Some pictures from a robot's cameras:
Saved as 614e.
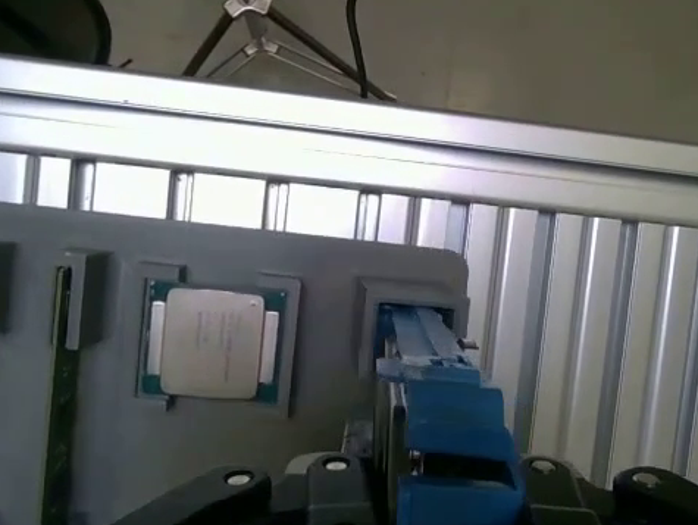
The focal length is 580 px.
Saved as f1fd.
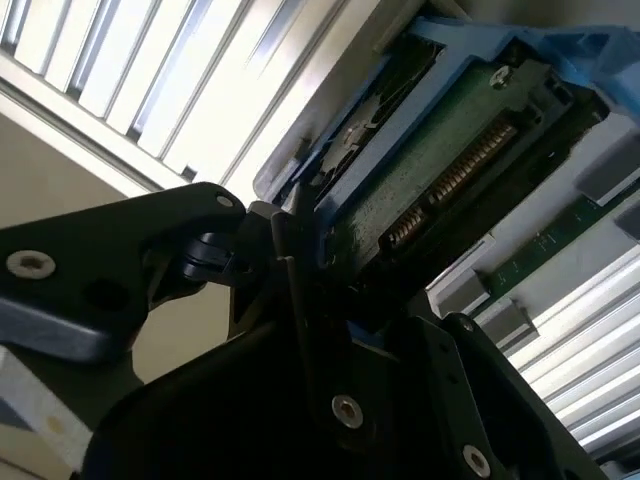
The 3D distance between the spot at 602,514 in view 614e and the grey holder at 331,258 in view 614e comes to 15 cm.
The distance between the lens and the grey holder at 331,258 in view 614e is 24 cm.
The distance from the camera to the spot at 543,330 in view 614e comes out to 26 cm.
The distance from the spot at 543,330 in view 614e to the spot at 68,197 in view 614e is 21 cm.
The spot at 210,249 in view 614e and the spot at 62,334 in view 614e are 6 cm apart.
